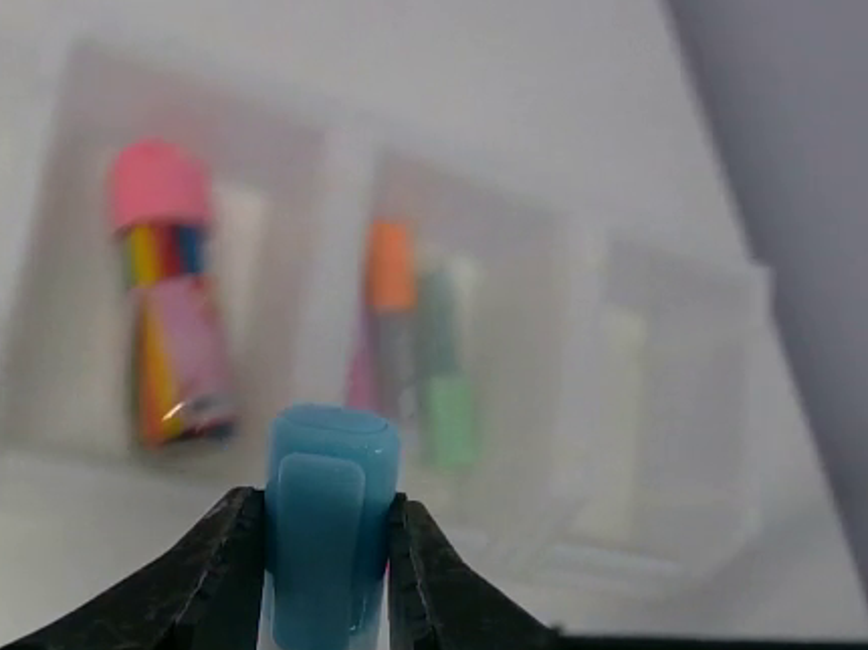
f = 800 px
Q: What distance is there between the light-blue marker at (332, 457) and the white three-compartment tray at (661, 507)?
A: 0.361 m.
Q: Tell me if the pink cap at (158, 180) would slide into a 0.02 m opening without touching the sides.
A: No.
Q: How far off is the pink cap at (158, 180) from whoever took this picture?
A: 0.320 m.
